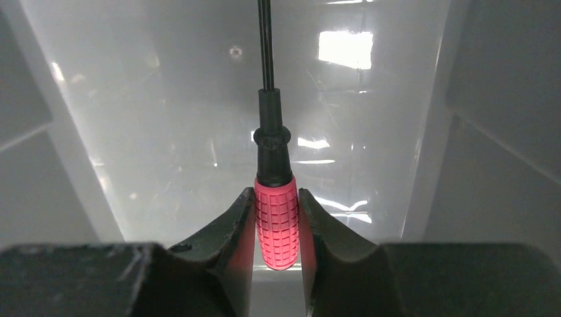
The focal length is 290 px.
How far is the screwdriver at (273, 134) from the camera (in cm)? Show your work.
Actual size ~ 1.6 cm
Endpoints: (254, 135), (290, 134)
Size in pixels = sqrt((290 - 254)**2 + (135 - 134)**2) = 36 px
Distance from the camera = focal length * actual size / size in pixels = 290 * 1.6 / 36 = 12.9 cm
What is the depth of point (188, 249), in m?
0.074
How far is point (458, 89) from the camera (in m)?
0.164
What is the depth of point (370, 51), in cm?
17.3
